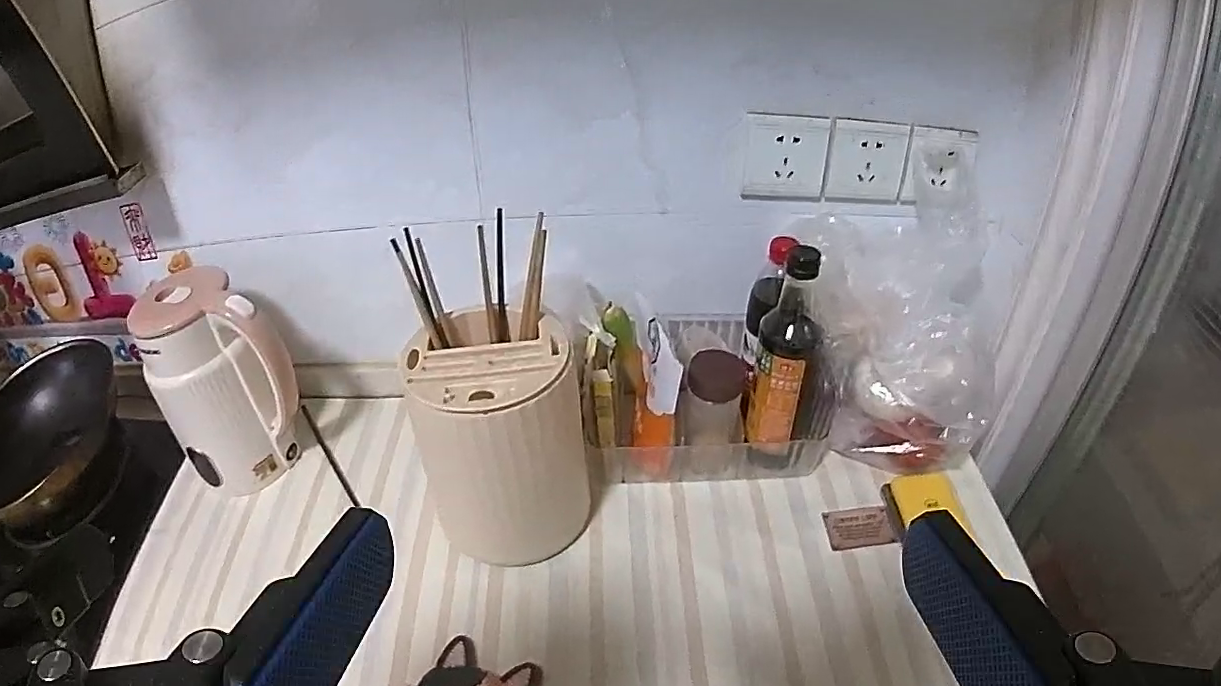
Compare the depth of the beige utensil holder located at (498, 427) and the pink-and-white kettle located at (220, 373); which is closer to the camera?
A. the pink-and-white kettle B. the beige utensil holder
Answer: B. the beige utensil holder
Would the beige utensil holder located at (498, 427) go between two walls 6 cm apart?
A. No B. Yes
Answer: A. No
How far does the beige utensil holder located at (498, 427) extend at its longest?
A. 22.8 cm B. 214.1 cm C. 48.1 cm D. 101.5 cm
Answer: A. 22.8 cm
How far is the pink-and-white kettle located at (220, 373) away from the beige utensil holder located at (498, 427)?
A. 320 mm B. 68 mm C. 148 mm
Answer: A. 320 mm
